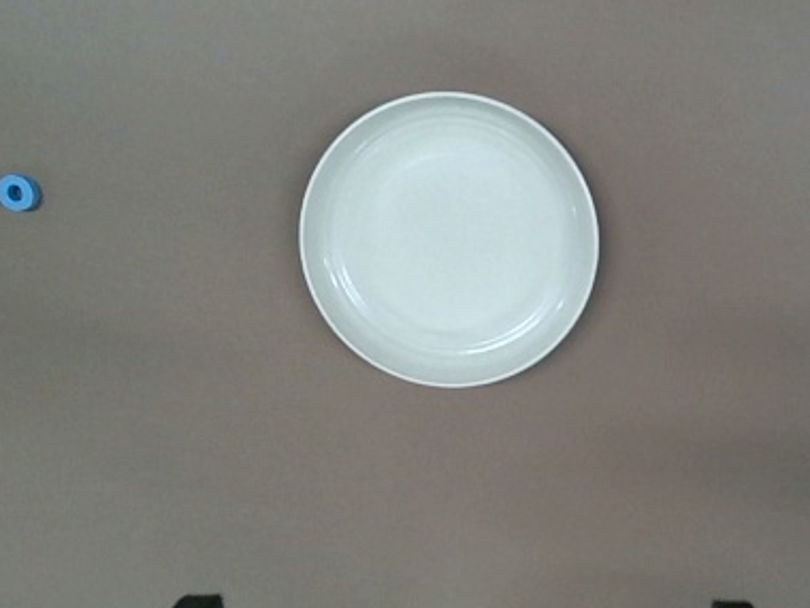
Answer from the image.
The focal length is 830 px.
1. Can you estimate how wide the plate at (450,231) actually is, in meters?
About 0.200 meters, judging by the image.
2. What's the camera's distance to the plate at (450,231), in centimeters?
Roughly 56.6 centimeters from the viewpoint.
